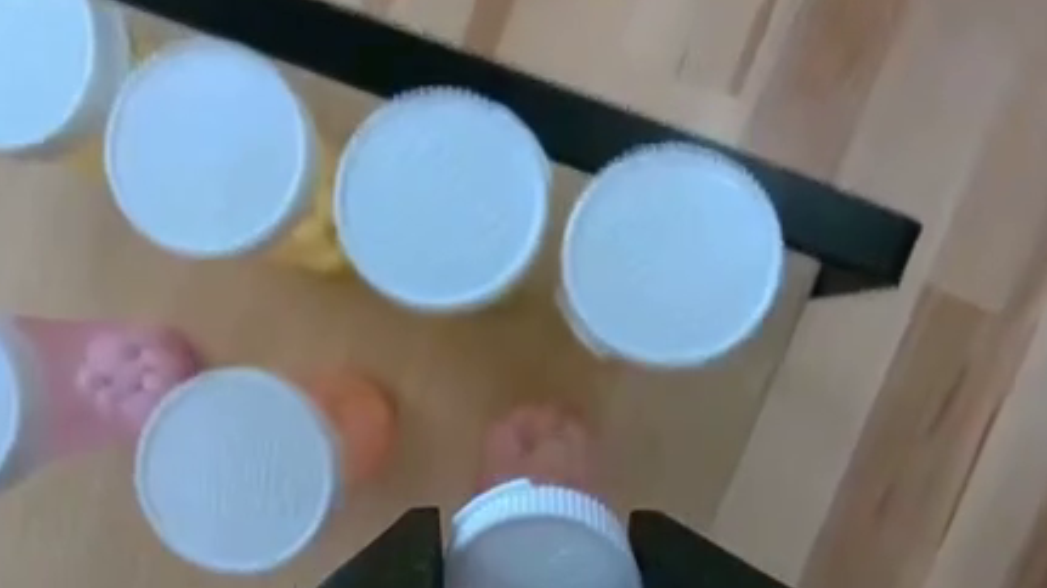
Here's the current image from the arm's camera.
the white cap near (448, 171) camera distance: 8.8 centimetres
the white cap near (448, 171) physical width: 2.4 centimetres
